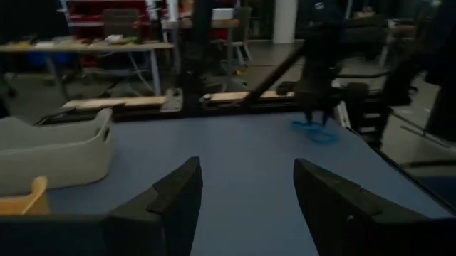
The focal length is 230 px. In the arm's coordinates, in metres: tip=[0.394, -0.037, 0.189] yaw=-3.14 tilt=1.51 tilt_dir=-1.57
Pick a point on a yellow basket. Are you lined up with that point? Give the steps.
Yellow basket: at (30, 205)
Where the gripper would land if it went straight down: below the image
Gap right in the image: about -0.215 m
Gap up in the image: about 0.090 m
Image right, in the arm's axes = (cos(yaw), sin(yaw)) = (cos(-3.14), sin(-3.14)) = (-1.000, -0.002)
Image up, in the arm's axes = (-sin(yaw), cos(yaw)) = (0.002, -1.000)
Move = gap right * image right + gap up * image up = -0.215 * (-1.000, -0.002) + 0.090 * (0.002, -1.000) = (0.215, -0.090) m
Goal = tip + move = (0.394, -0.037) + (0.215, -0.090) = (0.609, -0.127) m
Length of the move = sqrt(0.215^2 + (-0.090)^2) = 0.233 m
Lined up (within 0.02 m)? 0.233 >= 0.02, so no
